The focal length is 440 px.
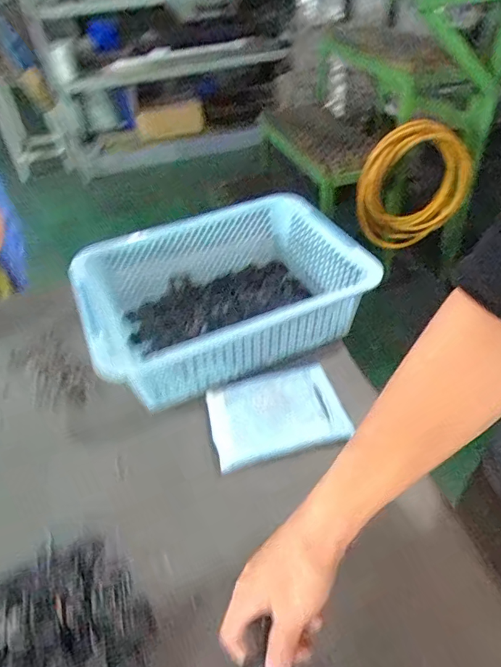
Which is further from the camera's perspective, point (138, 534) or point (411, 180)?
point (411, 180)

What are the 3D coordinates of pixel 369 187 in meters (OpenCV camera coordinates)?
(0.384, -0.470, 1.417)

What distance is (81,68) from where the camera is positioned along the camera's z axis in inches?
92.91

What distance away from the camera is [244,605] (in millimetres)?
299

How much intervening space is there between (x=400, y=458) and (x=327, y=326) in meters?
0.347

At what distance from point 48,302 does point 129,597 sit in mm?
570

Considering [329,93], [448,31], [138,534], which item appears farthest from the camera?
[329,93]

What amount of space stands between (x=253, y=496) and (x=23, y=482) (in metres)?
0.268

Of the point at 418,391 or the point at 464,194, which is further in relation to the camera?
the point at 464,194

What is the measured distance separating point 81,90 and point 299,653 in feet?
9.397

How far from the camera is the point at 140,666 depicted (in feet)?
1.255

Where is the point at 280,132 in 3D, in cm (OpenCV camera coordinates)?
(17.3, -116.3, 254.8)

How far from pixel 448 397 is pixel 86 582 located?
379 mm

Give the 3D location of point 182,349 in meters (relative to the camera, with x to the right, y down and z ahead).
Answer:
(-0.080, 0.019, 0.519)

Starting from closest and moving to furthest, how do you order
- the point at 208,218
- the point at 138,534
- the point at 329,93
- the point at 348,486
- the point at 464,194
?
the point at 348,486 → the point at 138,534 → the point at 208,218 → the point at 464,194 → the point at 329,93

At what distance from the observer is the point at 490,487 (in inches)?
18.42

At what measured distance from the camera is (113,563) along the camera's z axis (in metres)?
0.453

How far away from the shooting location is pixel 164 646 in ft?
1.297

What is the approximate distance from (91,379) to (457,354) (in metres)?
0.509

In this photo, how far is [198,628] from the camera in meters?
0.407

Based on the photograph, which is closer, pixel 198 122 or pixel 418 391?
pixel 418 391

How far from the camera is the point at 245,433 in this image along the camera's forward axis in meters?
0.533

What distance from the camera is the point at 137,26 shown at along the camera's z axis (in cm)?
227.8
